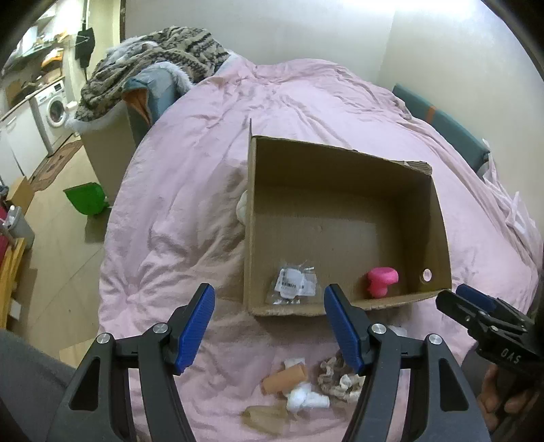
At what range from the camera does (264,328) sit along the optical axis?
0.229m

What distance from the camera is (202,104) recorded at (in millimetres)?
486

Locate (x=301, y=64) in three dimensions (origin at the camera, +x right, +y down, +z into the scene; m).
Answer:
(0.219, -1.129, 1.075)

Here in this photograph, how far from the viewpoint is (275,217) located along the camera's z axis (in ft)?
0.987

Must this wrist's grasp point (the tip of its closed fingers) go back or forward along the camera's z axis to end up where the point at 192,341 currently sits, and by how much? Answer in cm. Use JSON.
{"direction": "back", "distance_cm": 5.3}

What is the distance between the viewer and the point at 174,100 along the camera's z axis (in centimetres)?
48.2

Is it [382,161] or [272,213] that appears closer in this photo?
[382,161]

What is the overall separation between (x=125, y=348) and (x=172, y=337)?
22mm

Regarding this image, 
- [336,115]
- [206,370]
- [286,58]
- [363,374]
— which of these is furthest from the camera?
[286,58]

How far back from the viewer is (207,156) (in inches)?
16.10

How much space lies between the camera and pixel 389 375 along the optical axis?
0.047 metres

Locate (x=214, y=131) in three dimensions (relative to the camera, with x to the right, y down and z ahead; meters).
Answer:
(-0.137, -0.248, 0.468)

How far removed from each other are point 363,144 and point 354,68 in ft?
4.348

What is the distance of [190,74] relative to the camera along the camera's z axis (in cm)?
50.7

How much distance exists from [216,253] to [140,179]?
0.195 meters

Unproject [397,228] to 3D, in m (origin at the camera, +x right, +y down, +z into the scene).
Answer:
(0.230, -0.004, 0.327)

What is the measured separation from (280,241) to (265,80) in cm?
121.2

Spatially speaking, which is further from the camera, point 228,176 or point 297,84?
point 297,84

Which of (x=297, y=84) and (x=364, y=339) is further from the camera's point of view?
(x=297, y=84)

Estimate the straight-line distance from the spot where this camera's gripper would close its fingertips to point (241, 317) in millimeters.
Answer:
128

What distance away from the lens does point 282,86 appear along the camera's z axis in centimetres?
97.7

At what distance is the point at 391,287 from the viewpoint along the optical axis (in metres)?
0.288

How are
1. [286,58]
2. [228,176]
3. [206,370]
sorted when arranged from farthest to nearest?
[286,58]
[228,176]
[206,370]

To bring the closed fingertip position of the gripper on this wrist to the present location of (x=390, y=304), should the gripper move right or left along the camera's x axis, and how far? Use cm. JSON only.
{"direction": "right", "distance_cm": 12.8}

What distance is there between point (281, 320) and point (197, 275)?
12.6 centimetres

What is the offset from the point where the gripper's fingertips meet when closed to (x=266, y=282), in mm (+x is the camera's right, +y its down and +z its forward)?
(-3, 32, 137)

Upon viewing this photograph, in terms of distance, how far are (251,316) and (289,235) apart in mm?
124
